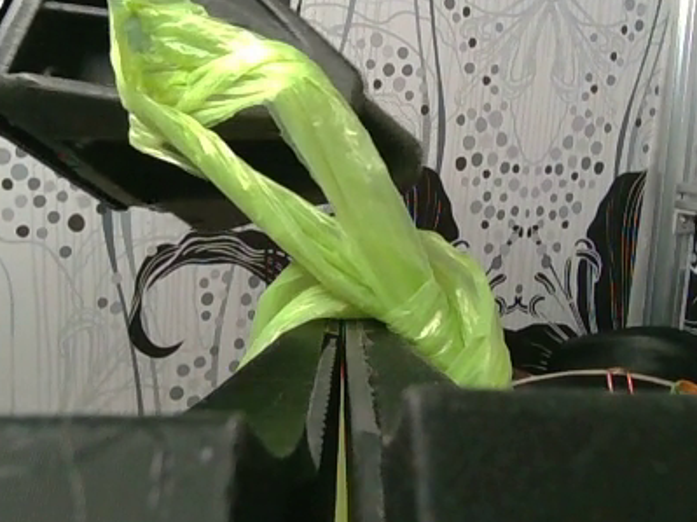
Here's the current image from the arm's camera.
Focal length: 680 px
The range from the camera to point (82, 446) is three centimetres.
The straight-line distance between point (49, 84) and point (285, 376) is ten centimetres.
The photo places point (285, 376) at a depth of nine centimetres.
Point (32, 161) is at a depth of fifty-nine centimetres.
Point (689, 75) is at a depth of seventy-seven centimetres.
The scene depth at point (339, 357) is ten centimetres.
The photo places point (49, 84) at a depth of fourteen centimetres.
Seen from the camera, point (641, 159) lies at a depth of eighty-one centimetres.
